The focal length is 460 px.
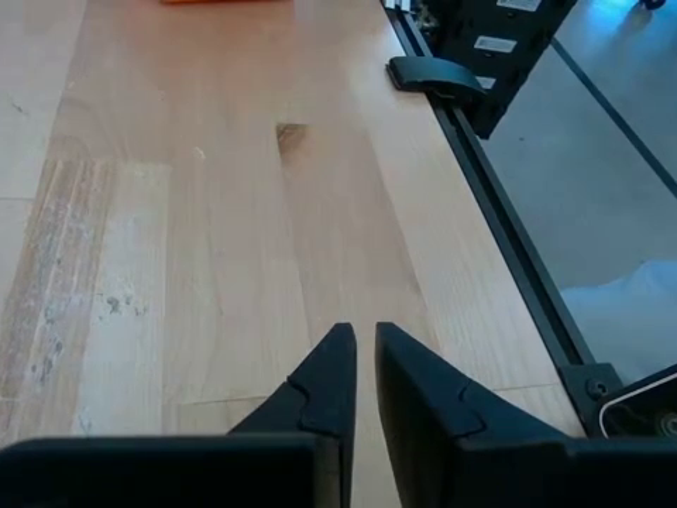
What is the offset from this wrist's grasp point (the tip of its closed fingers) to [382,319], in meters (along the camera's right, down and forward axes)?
(0.011, 0.004, 0.058)

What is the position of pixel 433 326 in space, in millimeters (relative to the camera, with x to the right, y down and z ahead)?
(35, 27, 171)

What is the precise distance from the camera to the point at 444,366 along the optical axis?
0.082 m

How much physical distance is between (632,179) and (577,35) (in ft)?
4.084

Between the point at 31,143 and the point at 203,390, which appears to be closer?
the point at 203,390

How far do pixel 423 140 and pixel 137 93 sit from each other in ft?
0.467

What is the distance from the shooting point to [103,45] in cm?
22.5

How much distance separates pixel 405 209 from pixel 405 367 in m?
0.132

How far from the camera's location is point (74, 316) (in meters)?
0.139

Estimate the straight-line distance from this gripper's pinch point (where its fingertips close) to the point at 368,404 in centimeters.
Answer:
4.6

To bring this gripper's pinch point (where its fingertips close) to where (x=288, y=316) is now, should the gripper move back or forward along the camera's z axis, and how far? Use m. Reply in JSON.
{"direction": "forward", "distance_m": 0.049}

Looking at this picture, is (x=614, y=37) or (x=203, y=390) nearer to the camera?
(x=203, y=390)

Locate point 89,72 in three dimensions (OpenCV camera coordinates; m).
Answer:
(-0.118, -0.086, 0.210)

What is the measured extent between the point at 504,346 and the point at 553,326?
2.9 cm

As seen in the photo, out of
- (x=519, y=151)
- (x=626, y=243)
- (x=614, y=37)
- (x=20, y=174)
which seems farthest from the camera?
(x=614, y=37)

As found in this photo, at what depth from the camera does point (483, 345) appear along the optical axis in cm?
17.1

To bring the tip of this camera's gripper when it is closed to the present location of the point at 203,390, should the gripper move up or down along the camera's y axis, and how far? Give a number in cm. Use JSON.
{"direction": "down", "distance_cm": 2.1}

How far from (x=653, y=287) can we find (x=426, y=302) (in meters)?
0.507

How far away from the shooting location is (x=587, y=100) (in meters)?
2.180

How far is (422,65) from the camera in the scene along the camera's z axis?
0.270m

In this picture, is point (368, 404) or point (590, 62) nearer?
point (368, 404)

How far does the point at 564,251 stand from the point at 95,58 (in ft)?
5.011

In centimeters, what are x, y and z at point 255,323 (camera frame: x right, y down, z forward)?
(-2.8, 2.4, 15.4)

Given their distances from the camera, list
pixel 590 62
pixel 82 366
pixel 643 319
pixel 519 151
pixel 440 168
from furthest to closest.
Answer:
pixel 590 62 → pixel 519 151 → pixel 643 319 → pixel 440 168 → pixel 82 366

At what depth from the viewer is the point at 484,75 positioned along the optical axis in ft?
1.671

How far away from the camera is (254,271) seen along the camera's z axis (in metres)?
0.166

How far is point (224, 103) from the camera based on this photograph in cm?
22.0
